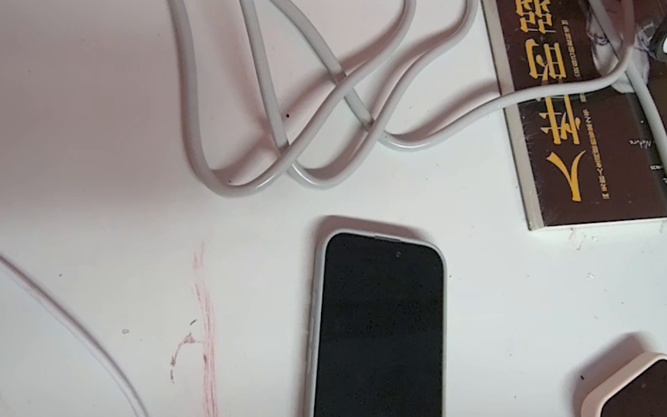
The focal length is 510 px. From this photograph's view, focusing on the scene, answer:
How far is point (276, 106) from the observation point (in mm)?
260

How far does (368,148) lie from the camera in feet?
0.943

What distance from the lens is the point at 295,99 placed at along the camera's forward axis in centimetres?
28.6

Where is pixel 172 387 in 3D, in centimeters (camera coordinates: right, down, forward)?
(-7.5, 7.7, 23.5)

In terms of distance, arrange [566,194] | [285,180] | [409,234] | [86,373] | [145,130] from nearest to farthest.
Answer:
1. [86,373]
2. [145,130]
3. [285,180]
4. [409,234]
5. [566,194]

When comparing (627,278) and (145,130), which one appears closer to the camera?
(145,130)

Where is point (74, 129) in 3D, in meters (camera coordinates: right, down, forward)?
(-0.126, -0.036, 0.240)

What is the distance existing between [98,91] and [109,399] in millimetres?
137

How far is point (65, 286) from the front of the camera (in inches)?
8.90

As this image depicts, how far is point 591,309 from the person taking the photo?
1.092 feet

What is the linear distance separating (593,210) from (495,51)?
114 millimetres

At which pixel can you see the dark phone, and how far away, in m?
(373,400), 0.259 m

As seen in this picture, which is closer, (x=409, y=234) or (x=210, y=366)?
(x=210, y=366)

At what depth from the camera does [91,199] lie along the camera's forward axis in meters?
0.237

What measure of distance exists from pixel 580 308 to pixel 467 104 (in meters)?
0.138

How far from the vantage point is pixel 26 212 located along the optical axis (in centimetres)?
22.5

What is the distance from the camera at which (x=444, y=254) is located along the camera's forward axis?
302 mm

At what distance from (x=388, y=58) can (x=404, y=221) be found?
0.096 meters
